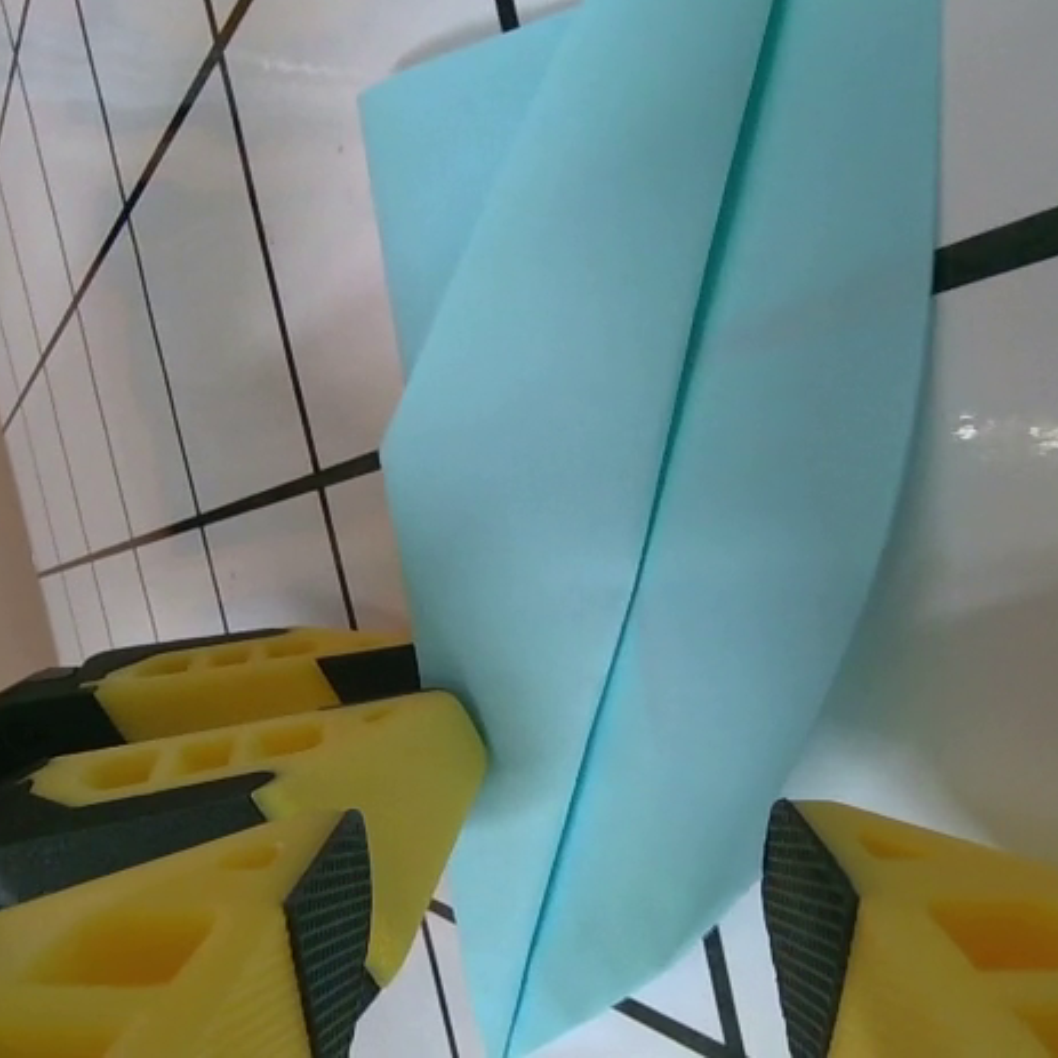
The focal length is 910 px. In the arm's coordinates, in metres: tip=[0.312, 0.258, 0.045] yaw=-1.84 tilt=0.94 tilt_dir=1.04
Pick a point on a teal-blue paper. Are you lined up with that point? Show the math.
Teal-blue paper: pixel (656, 241)
Spot straight below the gripper: (777, 751)
Offset right in the picture ≈ -0.017 m
Offset up in the picture ≈ 0.062 m
Picture right, in the arm's axes = (cos(yaw), sin(yaw)) = (cos(-1.84), sin(-1.84)) = (-0.266, -0.964)
Picture up, in the arm's axes = (-sin(yaw), cos(yaw)) = (0.964, -0.266)
Move = offset right × picture right + offset up × picture up = -0.017 × (-0.266, -0.964) + 0.062 × (0.964, -0.266) = (0.064, 0.000) m
Target = tip + move = (0.312, 0.258) + (0.064, 0.000) = (0.376, 0.258) m
Length of the move = √(0.064² + 0.000²) = 0.064 m
Lined up (within 0.02 m)? 0.064 ≥ 0.02, so no
